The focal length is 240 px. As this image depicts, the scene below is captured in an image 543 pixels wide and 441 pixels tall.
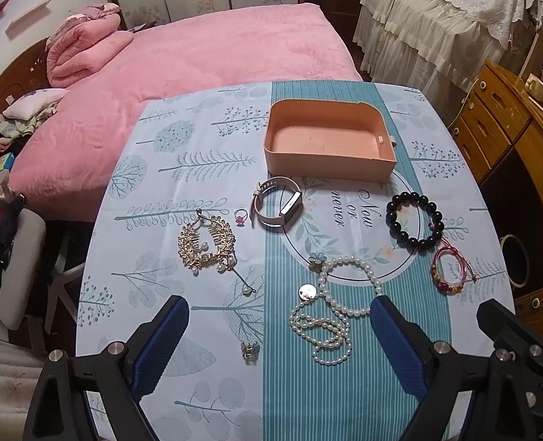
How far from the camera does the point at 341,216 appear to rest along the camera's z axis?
30.4 cm

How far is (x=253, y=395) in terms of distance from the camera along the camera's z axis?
0.691 ft

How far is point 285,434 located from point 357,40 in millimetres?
2693

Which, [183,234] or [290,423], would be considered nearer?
[290,423]

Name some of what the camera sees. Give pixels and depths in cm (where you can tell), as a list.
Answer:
- table (215, 377): 22.2 cm
- pearl necklace (336, 308)
- pink box (328, 144): 36.3 cm

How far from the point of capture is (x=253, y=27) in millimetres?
1020

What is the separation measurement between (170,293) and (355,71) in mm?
886

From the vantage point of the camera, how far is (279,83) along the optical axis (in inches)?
18.32

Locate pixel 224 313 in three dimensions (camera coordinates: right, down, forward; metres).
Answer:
(-0.053, 0.105, 0.257)

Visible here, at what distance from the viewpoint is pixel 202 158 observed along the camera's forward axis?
1.218 feet

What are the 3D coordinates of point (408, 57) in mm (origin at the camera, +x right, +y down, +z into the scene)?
(772, -948, 997)

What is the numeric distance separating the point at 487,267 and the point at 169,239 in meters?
0.461

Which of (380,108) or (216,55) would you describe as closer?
(380,108)

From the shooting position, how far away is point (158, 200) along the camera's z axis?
342 mm

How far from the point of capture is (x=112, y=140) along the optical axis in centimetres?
64.1

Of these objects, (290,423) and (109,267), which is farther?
(109,267)

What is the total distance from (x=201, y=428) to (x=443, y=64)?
4.513 feet

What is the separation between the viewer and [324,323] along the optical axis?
24.2 centimetres
